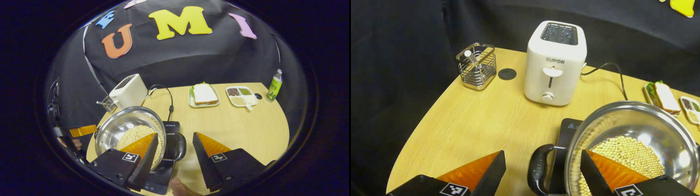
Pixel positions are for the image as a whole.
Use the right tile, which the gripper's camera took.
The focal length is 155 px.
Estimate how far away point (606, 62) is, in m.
0.565
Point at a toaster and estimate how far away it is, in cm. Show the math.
Location: (556, 61)
Edge pixels: (526, 58), (582, 68)
Apparent size = sqrt((582 - 526)**2 + (68 - 58)**2) = 57 px
Physical size ~ 10.7 cm
Distance from the camera = focal length * physical size / apparent size = 155 * 10.7 / 57 = 29.1 cm
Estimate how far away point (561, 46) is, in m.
0.279
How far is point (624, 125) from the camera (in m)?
0.250
